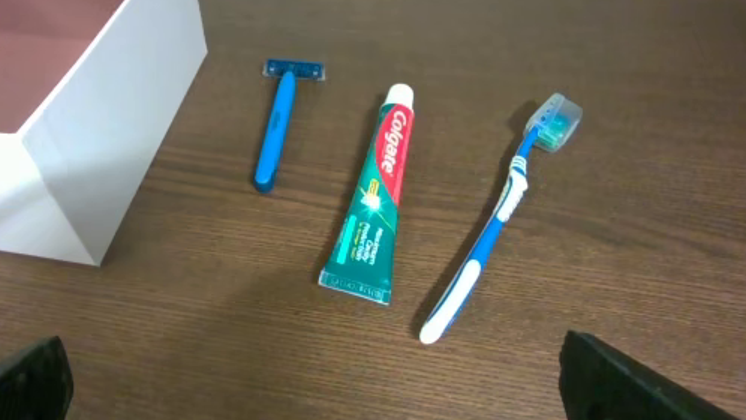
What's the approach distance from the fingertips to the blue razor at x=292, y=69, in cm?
Estimated 27.1cm.
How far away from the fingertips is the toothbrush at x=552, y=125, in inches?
10.2in in a straight line.
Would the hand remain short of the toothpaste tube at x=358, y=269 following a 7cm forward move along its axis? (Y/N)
Y
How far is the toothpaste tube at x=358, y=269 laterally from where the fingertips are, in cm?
2.6cm right or so.
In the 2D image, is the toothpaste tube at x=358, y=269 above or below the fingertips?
The toothpaste tube at x=358, y=269 appears above the fingertips in the 2D image.
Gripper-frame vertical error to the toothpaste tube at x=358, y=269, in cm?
It's 6.3cm down.
